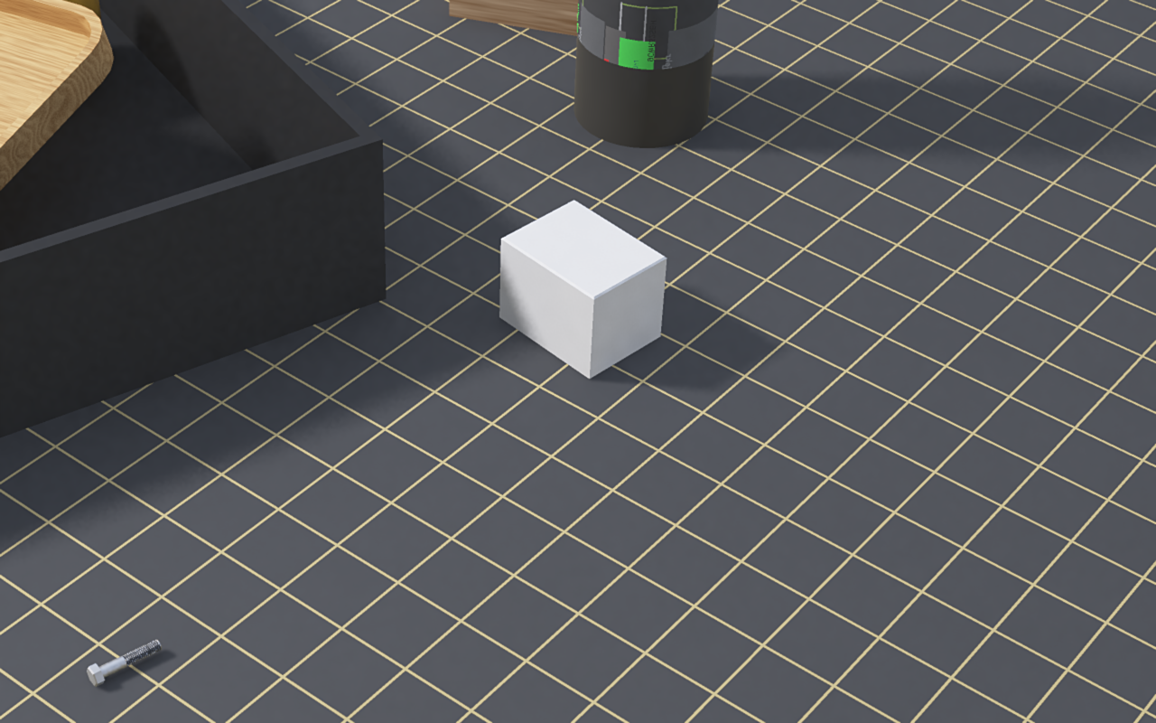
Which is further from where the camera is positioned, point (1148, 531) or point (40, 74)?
point (40, 74)

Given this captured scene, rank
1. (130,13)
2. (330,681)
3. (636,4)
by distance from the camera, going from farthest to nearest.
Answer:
(130,13) > (636,4) > (330,681)

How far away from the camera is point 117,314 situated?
77.8 cm

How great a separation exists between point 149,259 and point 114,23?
0.860 feet

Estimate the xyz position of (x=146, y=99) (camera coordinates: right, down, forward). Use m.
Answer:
(-0.190, -0.115, 0.949)

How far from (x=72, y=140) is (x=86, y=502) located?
0.225 m

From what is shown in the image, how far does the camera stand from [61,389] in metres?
0.782

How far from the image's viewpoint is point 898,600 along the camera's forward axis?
0.733 meters

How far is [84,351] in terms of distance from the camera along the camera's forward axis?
778 mm

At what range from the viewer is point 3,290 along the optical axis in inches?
29.25

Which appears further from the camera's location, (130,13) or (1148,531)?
(130,13)

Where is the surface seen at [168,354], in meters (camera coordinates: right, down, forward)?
(-0.152, -0.003, 0.802)

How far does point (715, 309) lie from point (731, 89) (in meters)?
0.164

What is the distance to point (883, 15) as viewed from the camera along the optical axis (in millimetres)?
1036

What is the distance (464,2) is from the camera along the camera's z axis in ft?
3.325

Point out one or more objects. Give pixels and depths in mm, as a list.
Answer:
- bolt (121, 662): 691 mm

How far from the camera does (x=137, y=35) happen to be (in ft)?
3.203

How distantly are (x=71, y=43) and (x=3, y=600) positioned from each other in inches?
9.94
